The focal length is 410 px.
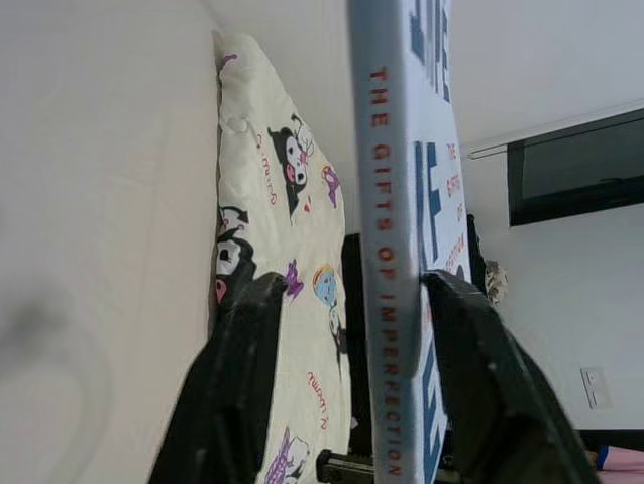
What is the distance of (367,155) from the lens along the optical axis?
9.1 centimetres

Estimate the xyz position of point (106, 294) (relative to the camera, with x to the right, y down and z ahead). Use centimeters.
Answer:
(-22.2, 5.4, 42.9)

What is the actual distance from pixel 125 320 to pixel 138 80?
1.027 feet

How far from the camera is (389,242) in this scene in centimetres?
9.5

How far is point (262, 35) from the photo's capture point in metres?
0.868

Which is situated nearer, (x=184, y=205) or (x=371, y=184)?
(x=371, y=184)

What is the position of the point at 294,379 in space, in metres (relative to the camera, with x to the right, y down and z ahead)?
(-0.052, 0.256, 0.776)

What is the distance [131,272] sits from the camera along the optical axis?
1.527 feet

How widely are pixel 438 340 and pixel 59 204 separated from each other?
16.42 inches

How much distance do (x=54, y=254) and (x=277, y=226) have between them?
467 mm

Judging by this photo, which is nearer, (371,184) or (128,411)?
(371,184)

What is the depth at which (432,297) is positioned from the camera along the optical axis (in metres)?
0.098

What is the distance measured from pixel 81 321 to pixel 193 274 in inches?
7.35

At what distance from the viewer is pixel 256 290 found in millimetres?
88

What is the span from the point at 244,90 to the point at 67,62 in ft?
1.192

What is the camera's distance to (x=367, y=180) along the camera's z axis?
93 mm

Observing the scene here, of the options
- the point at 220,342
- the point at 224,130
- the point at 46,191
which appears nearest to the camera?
the point at 220,342

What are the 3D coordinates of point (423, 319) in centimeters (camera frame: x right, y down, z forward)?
(2.5, 1.9, 10.1)

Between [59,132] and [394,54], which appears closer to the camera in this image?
[394,54]

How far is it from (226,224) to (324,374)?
1.497 ft

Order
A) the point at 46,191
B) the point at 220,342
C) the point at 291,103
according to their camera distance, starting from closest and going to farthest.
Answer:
the point at 220,342 < the point at 46,191 < the point at 291,103

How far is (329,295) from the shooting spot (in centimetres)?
105.8

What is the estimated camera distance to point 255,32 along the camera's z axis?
86.3cm
